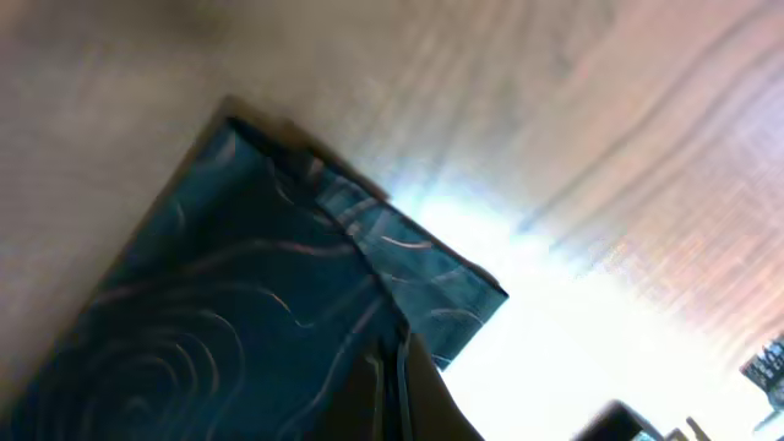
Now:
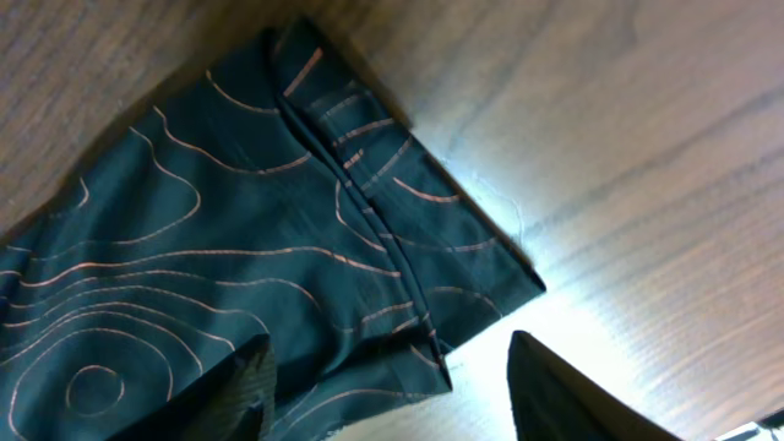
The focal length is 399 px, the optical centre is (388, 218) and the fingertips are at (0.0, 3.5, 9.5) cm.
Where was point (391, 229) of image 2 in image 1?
[388, 273]
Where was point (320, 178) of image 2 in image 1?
[335, 251]
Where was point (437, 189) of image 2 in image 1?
[415, 238]
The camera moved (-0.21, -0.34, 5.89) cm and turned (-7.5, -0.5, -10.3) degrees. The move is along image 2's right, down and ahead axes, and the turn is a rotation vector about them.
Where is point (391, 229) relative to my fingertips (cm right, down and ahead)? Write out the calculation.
In image 1: (388, 273)
Lens distortion: small
Corrected for the turn = (388, 273) rotated by (7.5, 0.5, 10.3) degrees = (386, 220)
Disparity in y = 220 - 229 = -9 px, too small to triangulate
Depth by eye: about 14.8 cm
Right of the camera = (x - centre x) * depth / focal length = (391 - 388) * 14.8 / 399 = 0.1 cm
Down from the camera = (y - centre y) * depth / focal length = (229 - 218) * 14.8 / 399 = 0.4 cm
From the fingertips = (right, down, depth) - fingertips = (0.1, 0.4, 14.8) - (0.0, 3.5, 9.5) = (0.1, -3.1, 5.3) cm
Between the fingers? no
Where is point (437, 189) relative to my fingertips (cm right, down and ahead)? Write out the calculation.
In image 1: (415, 238)
Lens distortion: small
Corrected for the turn = (415, 238) rotated by (7.5, 0.5, 10.3) degrees = (419, 191)
Disparity in x = 419 - 437 = -18 px
Pixels from centre = 419 - 388 = 31 px
Depth = (focal length * move right - pixels from centre * move ahead) / disparity = (399 * (-0.21) - 31 * 5.89) / (-18) = (-83.79 - 182.59) / (-18) = -266.38 / (-18) = 14.8 cm
Right of the camera = (x - centre x) * depth / focal length = (437 - 388) * 14.8 / 399 = 1.8 cm
Down from the camera = (y - centre y) * depth / focal length = (189 - 218) * 14.8 / 399 = -1.1 cm
From the fingertips = (right, down, depth) - fingertips = (1.8, -1.1, 14.8) - (0.0, 3.5, 9.5) = (1.8, -4.6, 5.3) cm
Between the fingers? no
